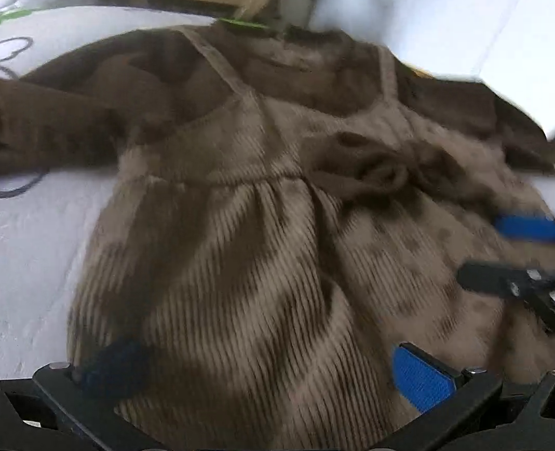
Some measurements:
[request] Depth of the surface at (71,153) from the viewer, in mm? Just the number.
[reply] 201
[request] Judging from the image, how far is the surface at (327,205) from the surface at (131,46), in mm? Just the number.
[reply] 190
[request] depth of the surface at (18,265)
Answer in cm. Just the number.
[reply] 15.8
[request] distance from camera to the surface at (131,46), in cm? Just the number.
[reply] 25.8
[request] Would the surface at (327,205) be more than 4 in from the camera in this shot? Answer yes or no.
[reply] Yes.
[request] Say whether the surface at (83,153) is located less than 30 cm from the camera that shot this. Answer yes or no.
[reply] Yes.
